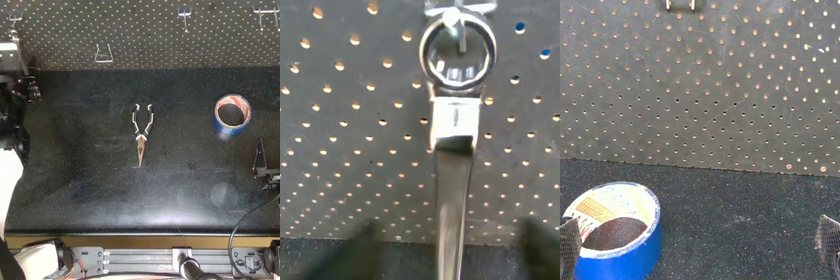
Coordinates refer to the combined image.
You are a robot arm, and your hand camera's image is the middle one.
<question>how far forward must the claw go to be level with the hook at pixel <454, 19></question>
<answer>4.8 centimeters.</answer>
